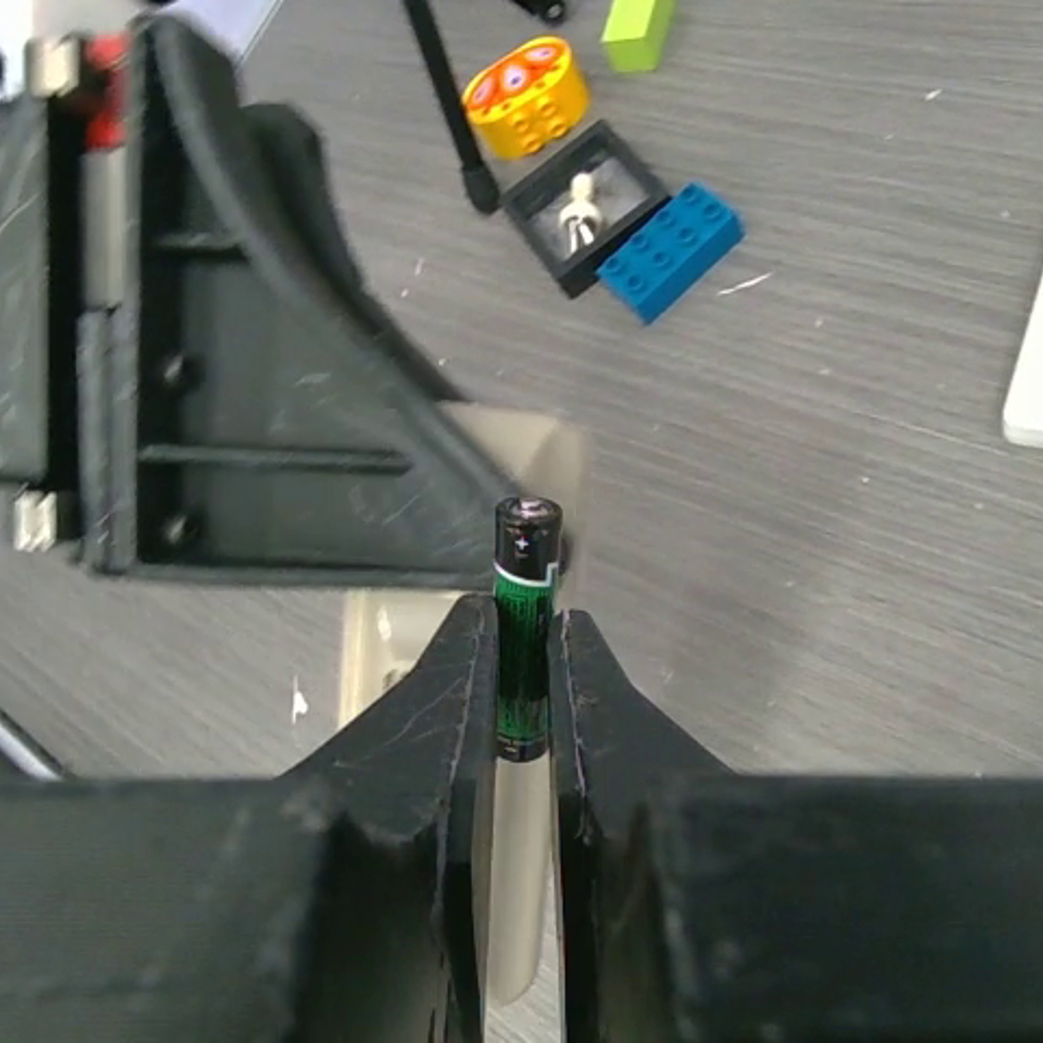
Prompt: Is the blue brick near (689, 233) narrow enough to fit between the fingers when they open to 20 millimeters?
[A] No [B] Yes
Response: [A]

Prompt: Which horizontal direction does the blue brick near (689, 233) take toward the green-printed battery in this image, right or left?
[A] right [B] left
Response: [B]

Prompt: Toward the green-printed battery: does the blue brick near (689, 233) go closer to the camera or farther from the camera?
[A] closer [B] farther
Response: [A]

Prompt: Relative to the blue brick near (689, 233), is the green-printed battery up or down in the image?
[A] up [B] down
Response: [B]

